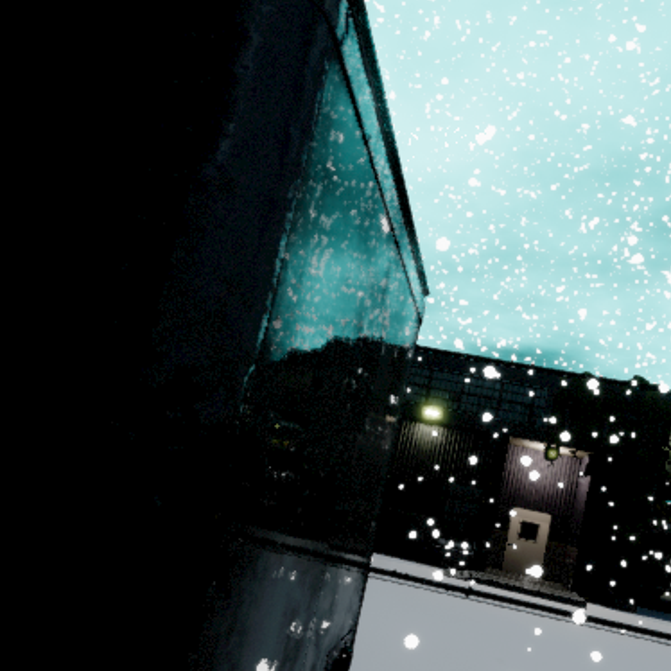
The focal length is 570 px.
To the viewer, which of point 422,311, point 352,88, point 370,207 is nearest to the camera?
point 352,88

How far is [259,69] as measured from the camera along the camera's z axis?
1.47 metres

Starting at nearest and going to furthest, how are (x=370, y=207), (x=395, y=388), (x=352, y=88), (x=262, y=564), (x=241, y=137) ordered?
(x=241, y=137)
(x=262, y=564)
(x=352, y=88)
(x=370, y=207)
(x=395, y=388)

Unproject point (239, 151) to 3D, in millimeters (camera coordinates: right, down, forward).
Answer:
(-213, -409, 1418)

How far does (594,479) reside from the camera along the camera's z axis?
1925cm

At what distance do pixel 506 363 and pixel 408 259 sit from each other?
62.3ft

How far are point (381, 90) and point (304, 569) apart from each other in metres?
1.74

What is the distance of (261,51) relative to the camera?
58.2 inches

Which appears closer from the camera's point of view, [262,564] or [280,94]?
[280,94]

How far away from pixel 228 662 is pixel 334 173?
144 cm

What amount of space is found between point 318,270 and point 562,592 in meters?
19.5

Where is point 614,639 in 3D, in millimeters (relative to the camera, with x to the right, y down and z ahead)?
(7427, 8056, 13717)

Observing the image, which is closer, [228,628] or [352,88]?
[228,628]

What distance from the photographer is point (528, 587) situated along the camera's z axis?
17140 mm

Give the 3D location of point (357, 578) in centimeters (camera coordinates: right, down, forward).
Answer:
(13, 140, 313)

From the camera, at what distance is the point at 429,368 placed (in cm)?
2180

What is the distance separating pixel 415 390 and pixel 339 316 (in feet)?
65.5

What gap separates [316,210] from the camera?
5.58 ft

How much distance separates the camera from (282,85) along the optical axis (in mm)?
1480

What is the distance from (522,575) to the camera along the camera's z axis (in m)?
20.6

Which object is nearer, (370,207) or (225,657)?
(225,657)

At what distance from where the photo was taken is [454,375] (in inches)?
847

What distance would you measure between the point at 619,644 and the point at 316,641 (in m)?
14.5
